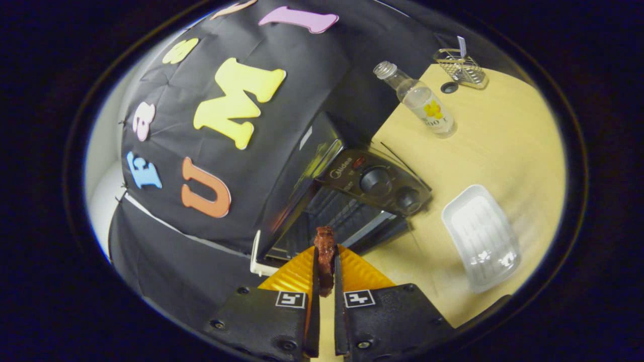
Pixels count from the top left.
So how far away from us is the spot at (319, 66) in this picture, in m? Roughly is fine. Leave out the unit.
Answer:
0.38
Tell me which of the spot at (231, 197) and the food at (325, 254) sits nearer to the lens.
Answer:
food at (325, 254)
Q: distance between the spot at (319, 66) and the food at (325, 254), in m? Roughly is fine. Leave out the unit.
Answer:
0.56
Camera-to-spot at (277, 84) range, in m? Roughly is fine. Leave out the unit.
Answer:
0.42
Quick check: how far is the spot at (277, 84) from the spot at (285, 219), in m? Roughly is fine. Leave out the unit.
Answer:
0.49
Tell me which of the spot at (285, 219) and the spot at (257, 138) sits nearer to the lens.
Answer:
spot at (285, 219)
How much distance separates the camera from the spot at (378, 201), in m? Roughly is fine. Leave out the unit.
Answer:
0.21
